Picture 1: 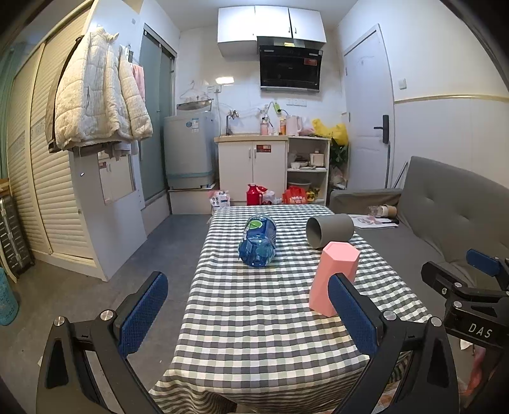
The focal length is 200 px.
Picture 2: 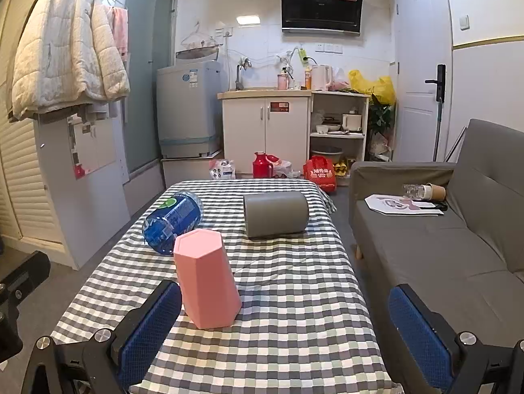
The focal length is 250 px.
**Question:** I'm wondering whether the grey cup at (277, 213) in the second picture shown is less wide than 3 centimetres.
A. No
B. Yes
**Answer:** A

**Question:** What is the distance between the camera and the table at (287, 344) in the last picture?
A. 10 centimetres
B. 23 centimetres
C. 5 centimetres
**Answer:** B

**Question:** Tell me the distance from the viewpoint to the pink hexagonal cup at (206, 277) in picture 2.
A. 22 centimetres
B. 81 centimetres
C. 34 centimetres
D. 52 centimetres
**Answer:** A

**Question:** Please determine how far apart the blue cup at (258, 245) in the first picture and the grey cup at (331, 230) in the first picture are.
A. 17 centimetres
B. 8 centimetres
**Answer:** A

